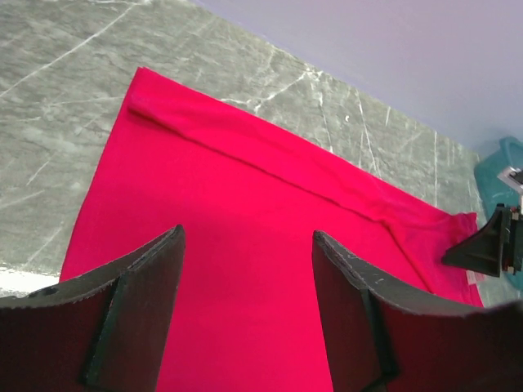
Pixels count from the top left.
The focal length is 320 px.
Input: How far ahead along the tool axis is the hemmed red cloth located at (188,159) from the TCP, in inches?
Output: 7.8 in
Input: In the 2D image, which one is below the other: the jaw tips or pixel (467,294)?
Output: pixel (467,294)
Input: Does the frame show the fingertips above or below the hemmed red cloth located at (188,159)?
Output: below
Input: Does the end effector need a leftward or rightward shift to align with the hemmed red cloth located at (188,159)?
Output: left
